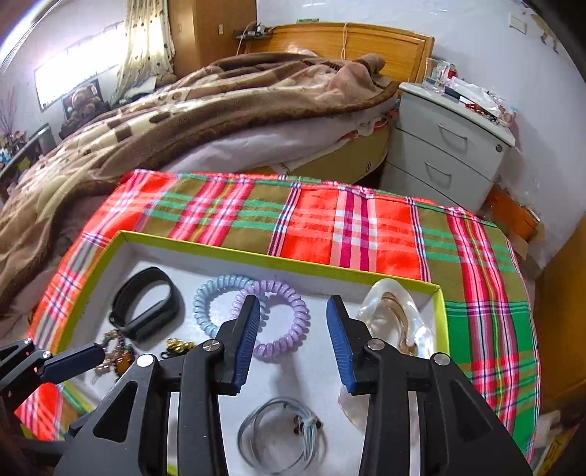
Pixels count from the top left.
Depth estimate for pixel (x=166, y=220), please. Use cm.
The depth of pixel (x=166, y=220) is 21.5 cm.
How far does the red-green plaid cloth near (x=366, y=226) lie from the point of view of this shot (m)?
The red-green plaid cloth near (x=366, y=226) is at a depth of 0.204 m.
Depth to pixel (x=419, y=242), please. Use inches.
Along the camera's viewing axis, pixel (x=419, y=242) is 7.7 in out.
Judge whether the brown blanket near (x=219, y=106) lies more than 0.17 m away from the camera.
Yes.
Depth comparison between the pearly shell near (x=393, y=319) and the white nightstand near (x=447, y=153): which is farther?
Depth comparison of the pearly shell near (x=393, y=319) and the white nightstand near (x=447, y=153): the farther is the white nightstand.
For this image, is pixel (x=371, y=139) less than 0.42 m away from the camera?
No.
